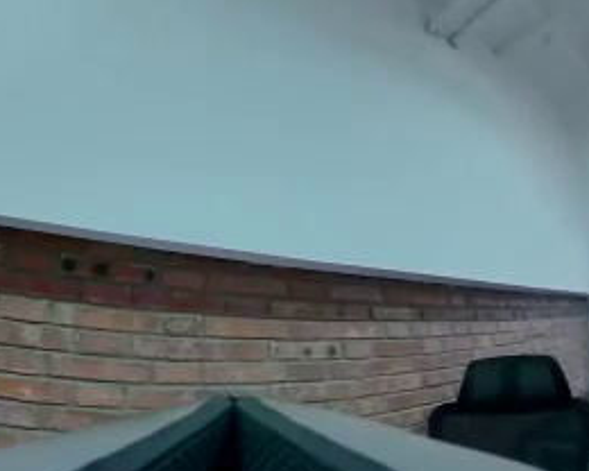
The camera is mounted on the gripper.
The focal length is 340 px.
Question: How much distance separates the camera from point (241, 75)? Tell me briefly.
Answer: Point (241, 75) appears at a camera distance of 89.6 cm.

Question: How much distance separates the camera from point (272, 71)? Tell me briefly.
Answer: Point (272, 71) appears at a camera distance of 96.2 cm.

Question: How much distance separates the camera from point (44, 93)? Tell me briefly.
Answer: Point (44, 93) appears at a camera distance of 60.5 cm.

Question: How much distance separates the camera from point (513, 263)? Tell me briefly.
Answer: Point (513, 263) appears at a camera distance of 137.6 cm.

